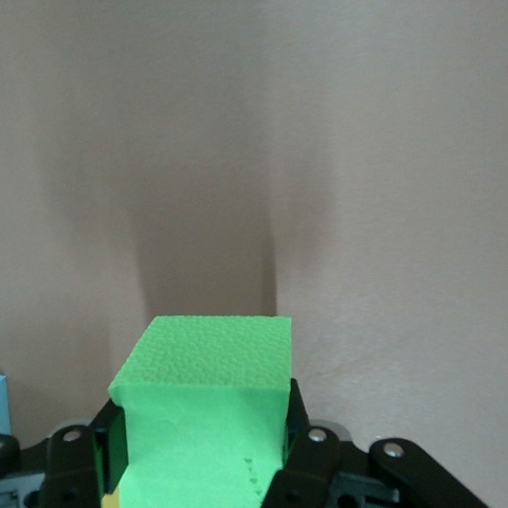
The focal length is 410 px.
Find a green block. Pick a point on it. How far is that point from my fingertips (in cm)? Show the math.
Where the fingertips would meet: pixel (209, 413), depth ≈ 16.4 cm
Green block: pixel (202, 386), depth ≈ 12.6 cm
Forward = object depth − fingertip depth = 12.6 − 16.4 = -3.8 cm
Right of the fingertips ≈ 0.0 cm
Down from the fingertips ≈ -2.3 cm
Total distance = √(forward² + right² + down²) = √((-3.8)² + 0.0² + (-2.3)²) = 4.4 cm
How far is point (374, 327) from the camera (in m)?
0.212
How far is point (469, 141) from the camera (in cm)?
19.0
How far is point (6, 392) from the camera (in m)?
0.245
